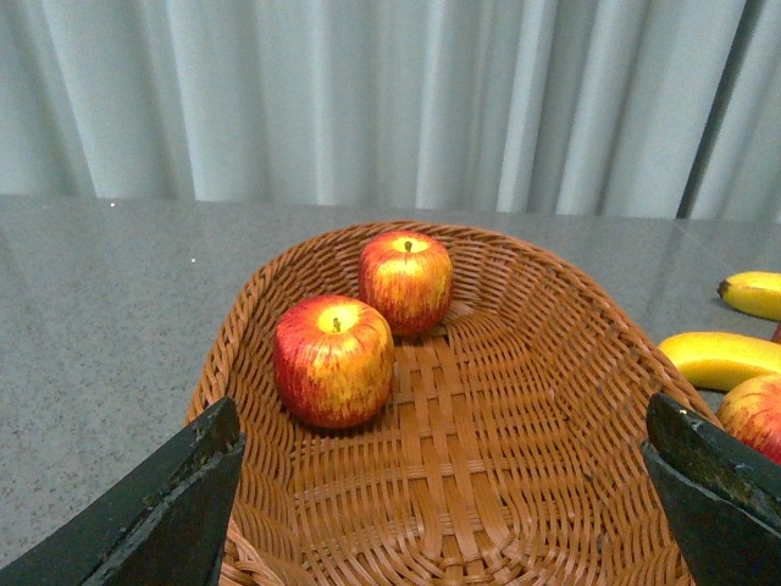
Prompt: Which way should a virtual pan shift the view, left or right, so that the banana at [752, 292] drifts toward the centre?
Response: right

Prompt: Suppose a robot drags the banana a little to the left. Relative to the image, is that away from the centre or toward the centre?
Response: toward the centre

